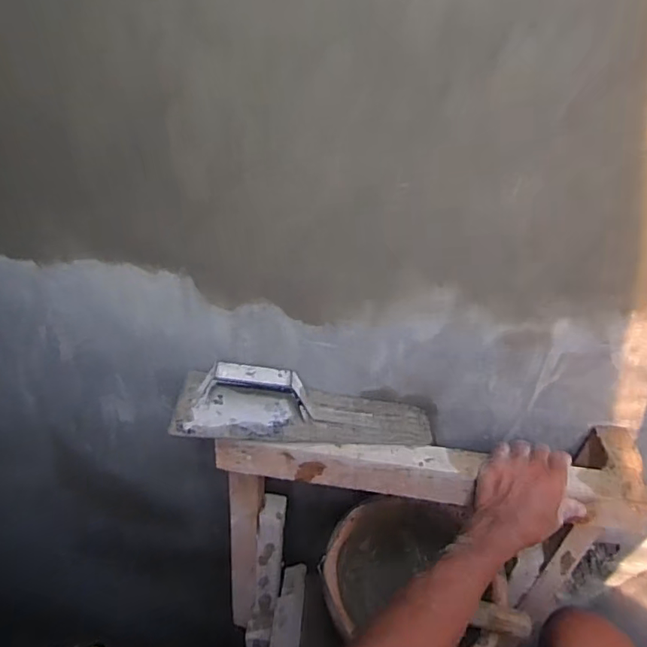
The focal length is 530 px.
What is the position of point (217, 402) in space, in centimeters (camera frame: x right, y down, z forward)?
(-12.4, 9.3, 62.2)

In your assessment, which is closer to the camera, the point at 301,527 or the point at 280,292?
the point at 280,292

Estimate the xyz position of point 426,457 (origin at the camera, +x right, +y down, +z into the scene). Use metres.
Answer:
(0.117, 0.152, 0.605)

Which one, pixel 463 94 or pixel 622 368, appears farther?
pixel 622 368

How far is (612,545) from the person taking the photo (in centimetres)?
97.9

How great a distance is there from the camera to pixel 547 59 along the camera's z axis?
1.091 feet

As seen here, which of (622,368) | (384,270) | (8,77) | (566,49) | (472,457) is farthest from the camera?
(472,457)

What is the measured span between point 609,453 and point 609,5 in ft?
1.604

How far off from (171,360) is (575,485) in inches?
19.51

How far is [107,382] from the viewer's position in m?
0.724

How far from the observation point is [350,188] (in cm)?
42.7

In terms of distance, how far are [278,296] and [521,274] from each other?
0.761 ft

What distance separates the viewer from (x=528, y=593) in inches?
31.61

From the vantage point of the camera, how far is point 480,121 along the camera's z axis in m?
0.367

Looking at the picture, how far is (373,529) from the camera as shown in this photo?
0.882 metres

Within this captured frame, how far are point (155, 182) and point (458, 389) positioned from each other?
402mm

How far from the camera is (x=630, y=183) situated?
389mm

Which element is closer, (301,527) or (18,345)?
(18,345)

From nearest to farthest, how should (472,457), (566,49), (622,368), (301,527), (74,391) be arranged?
(566,49)
(622,368)
(472,457)
(74,391)
(301,527)

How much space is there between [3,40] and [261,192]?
20.4 centimetres

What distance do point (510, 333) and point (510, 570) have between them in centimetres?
43.7

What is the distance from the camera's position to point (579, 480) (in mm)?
598

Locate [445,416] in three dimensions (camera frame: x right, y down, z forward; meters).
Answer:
(0.157, 0.119, 0.682)
